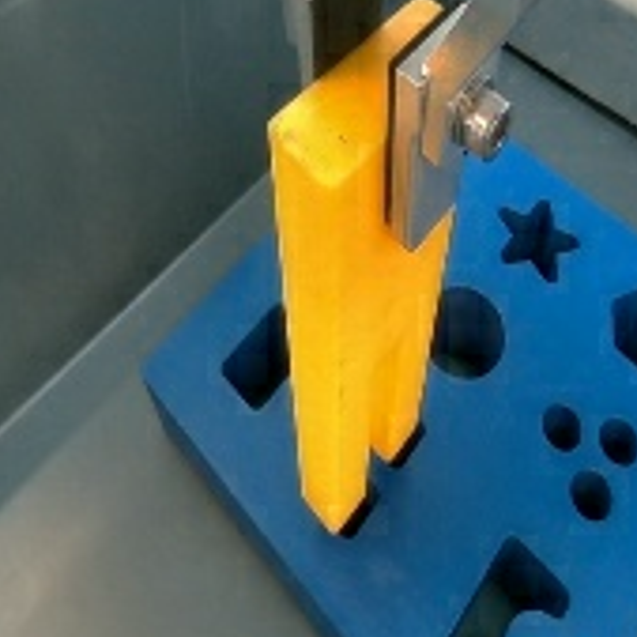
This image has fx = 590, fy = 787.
Prompt: From the viewpoint of this shot, is the surface at <307, 457> under 9cm away?
Response: no

Prompt: From the viewpoint of this shot, is the surface at <586, 424> under 20cm away?
Response: no

Prompt: From the viewpoint of this shot, is the surface at <386, 201> under 6cm away?
Response: no

Prompt: From the viewpoint of this shot, is the surface at <533, 461> under 60cm away?
Response: yes

Prompt: From the viewpoint of this shot, is the surface at <84, 205> under 80cm away?
Response: yes

Prompt: From the viewpoint of this shot, is the surface at <484, 397> under 11cm away?
Response: no

Prompt: Camera-to-surface at <197, 465> range? A rough figure will do.
Response: roughly 30cm

